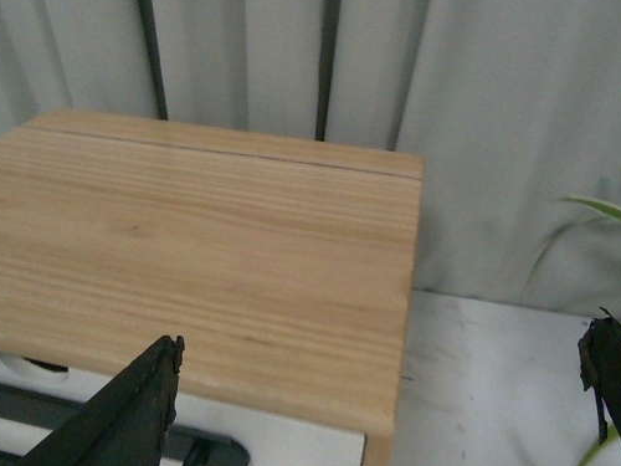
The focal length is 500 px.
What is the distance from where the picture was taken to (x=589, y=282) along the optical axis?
0.530 meters

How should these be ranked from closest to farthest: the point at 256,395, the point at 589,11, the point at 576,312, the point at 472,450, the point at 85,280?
the point at 256,395 → the point at 85,280 → the point at 589,11 → the point at 472,450 → the point at 576,312

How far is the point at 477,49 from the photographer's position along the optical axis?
0.404 m

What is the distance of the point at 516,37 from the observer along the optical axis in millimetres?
394

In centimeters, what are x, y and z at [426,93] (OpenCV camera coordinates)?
(10.1, -12.1, 42.5)

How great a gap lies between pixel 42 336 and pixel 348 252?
0.549 ft

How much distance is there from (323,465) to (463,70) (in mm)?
334

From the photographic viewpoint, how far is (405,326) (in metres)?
0.249

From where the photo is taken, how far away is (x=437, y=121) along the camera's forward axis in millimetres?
448

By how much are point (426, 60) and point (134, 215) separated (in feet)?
0.855

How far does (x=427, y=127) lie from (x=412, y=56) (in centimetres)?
6.8

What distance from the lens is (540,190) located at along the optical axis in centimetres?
47.3

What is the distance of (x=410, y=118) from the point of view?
0.441 m

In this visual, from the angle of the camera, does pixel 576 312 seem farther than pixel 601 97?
Yes

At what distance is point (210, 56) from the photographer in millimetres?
447

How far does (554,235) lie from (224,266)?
0.370 meters

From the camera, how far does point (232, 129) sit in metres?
0.463

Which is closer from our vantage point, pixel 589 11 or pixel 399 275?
pixel 399 275

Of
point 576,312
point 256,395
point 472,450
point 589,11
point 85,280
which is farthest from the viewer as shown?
point 576,312

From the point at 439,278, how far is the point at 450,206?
0.353 feet

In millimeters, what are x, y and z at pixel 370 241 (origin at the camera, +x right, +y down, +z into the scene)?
(38, 5, 311)

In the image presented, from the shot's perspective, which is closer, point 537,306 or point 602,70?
point 602,70

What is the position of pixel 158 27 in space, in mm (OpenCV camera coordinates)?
(-133, -179, 431)
